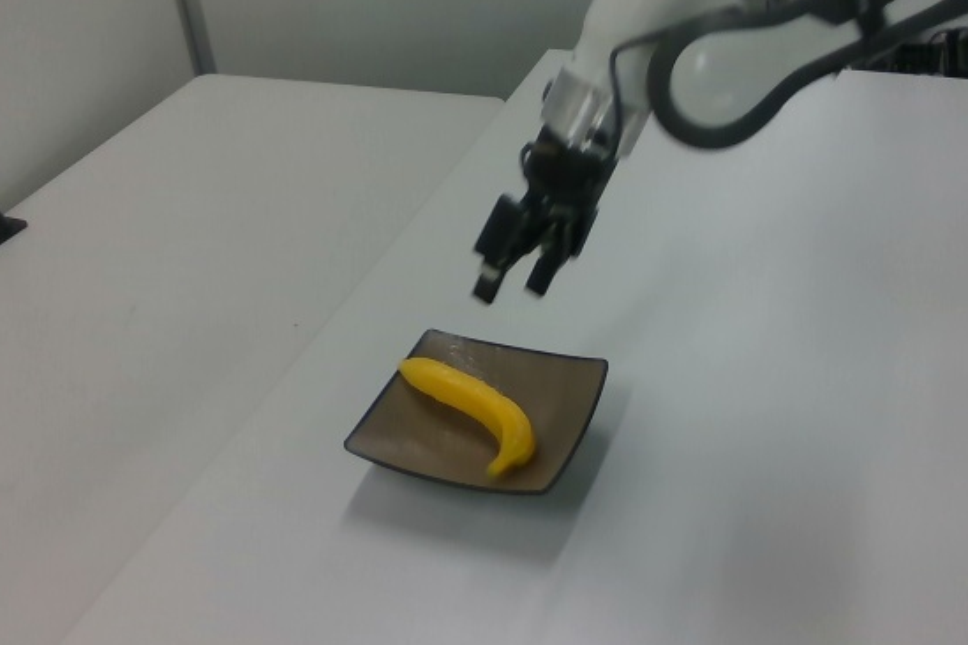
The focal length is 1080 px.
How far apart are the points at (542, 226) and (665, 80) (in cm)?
20.1
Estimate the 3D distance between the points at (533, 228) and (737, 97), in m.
0.24
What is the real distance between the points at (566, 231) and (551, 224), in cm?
3.3
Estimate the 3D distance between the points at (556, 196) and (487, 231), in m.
0.07
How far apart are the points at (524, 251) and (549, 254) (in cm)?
8.9
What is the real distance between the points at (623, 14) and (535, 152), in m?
0.14
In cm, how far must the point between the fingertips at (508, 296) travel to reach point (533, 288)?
4.3
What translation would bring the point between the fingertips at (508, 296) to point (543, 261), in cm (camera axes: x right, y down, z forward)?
3.4, -3.5, 2.4
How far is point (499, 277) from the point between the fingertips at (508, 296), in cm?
6.0
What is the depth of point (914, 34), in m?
0.76
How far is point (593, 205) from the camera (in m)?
0.95
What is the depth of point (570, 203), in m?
0.94
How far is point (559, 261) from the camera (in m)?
1.03
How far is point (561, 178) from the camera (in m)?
0.93
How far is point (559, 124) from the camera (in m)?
0.91
